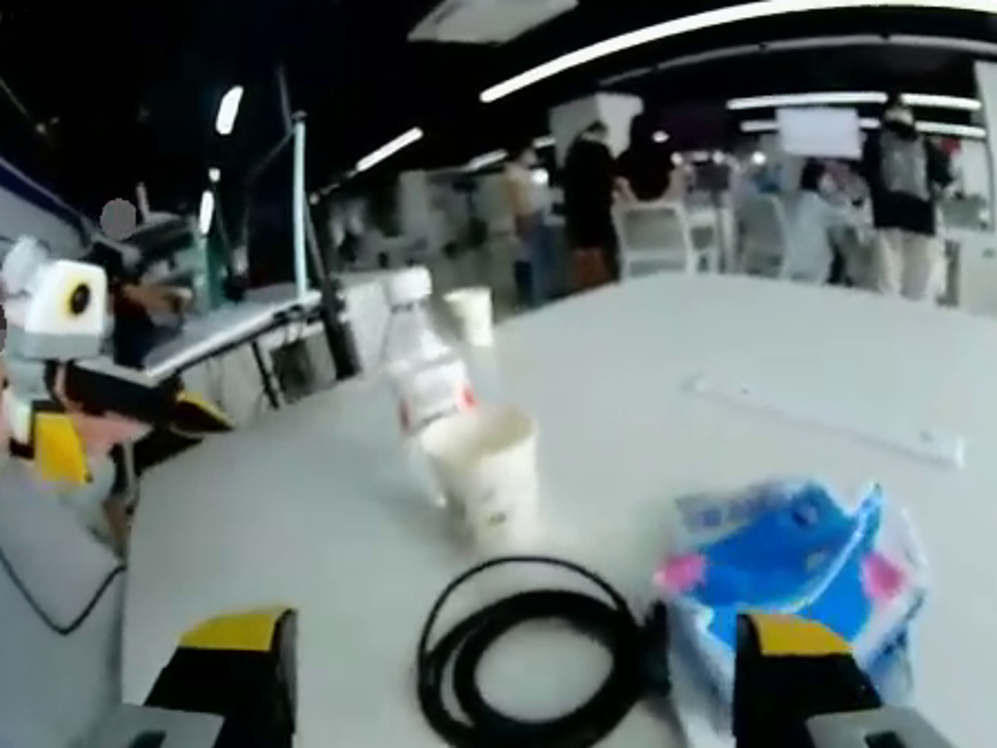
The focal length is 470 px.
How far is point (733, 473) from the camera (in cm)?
33.1
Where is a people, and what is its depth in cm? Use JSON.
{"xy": [588, 176], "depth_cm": 315.2}
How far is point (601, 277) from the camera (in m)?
3.386
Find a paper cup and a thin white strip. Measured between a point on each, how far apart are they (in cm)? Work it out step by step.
Paper cup: pixel (495, 435), depth ~ 31.4 cm
Thin white strip: pixel (900, 439), depth ~ 30.7 cm
Gap in the image plane ~ 34.9 cm
Depth gap = 31.4 - 30.7 = 0.7 cm
Distance = sqrt(gap in the image plane**2 + depth gap**2) = sqrt(34.9**2 + 0.7**2) = 34.9 cm
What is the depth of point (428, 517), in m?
0.352
